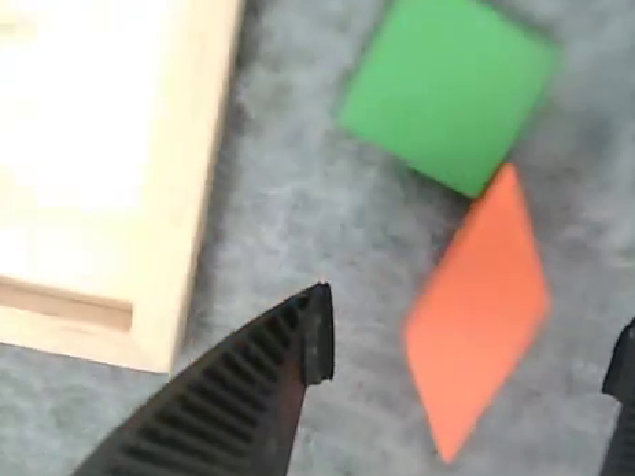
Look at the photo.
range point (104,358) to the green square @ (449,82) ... 10.2 cm
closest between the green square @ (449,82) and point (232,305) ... the green square @ (449,82)
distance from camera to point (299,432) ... 17.1 cm
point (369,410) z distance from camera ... 16.8 cm
